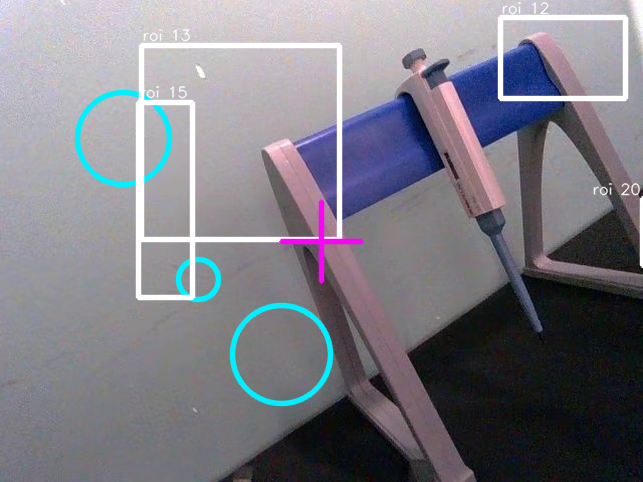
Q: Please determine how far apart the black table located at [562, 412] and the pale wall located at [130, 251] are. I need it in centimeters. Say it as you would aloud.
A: thirty-four centimetres
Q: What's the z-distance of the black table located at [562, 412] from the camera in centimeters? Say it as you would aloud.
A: twenty-five centimetres
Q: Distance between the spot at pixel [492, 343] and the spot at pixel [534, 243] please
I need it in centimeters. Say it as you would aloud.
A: eleven centimetres
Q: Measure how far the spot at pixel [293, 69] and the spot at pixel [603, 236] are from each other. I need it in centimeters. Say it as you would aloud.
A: thirty-five centimetres
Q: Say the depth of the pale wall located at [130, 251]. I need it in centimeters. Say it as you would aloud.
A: thirty-four centimetres
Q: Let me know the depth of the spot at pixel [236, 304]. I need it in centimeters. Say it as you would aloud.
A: thirty-eight centimetres
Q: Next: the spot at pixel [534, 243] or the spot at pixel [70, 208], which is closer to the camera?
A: the spot at pixel [70, 208]
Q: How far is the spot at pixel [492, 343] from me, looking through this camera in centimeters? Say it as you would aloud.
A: thirty-three centimetres
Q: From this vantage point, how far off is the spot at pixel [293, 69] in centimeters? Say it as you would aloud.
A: thirty-five centimetres
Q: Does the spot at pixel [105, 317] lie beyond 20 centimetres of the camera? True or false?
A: true
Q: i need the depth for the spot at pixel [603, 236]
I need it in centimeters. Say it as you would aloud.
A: forty centimetres
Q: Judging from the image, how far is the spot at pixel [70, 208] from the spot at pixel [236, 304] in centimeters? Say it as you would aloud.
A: sixteen centimetres
